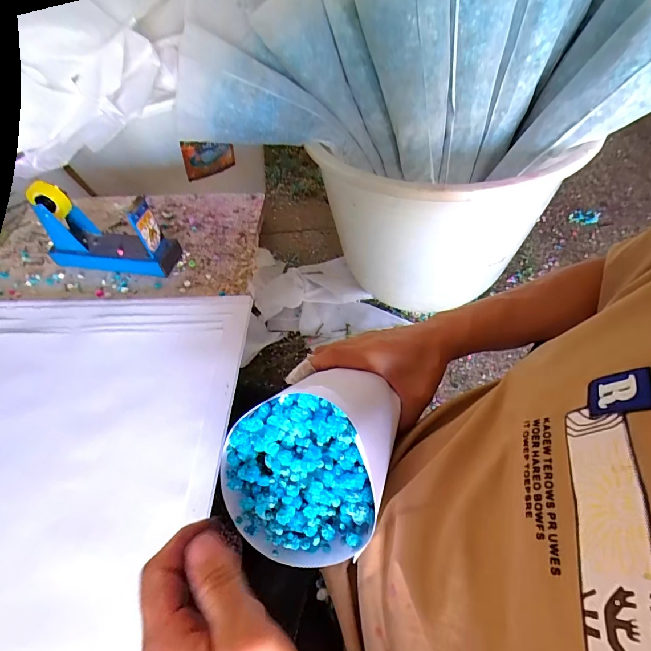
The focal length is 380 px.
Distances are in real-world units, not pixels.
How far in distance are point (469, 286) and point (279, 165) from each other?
118.7 cm

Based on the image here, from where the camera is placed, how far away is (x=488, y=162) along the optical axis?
41.33 inches

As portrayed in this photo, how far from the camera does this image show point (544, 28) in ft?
2.846

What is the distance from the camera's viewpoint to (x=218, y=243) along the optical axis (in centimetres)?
66.8

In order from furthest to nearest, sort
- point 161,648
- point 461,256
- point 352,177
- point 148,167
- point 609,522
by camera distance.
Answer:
point 148,167
point 461,256
point 352,177
point 161,648
point 609,522

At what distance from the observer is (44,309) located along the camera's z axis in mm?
576

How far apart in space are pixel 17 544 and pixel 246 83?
2.933ft

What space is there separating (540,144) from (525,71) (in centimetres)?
18.4

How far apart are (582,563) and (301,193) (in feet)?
6.146

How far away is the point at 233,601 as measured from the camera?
19.5 centimetres

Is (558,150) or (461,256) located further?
(461,256)

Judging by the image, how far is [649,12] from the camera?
74.1 centimetres

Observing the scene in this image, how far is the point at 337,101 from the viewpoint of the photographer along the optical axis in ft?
3.233

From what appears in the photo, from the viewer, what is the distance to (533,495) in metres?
0.199

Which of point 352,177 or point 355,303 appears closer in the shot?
point 352,177

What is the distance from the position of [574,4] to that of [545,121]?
0.931 feet

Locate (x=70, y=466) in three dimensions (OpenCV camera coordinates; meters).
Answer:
(-0.284, 0.157, 0.429)

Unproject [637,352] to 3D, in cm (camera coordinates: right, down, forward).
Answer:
(15.8, 1.4, 19.5)

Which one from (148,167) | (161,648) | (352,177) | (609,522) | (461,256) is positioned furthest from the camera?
(148,167)

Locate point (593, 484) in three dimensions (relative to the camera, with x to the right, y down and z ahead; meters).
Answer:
(0.124, 0.074, 0.179)

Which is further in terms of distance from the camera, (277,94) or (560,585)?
(277,94)

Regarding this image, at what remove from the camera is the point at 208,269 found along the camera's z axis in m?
0.628

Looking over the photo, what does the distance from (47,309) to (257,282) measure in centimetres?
84.7
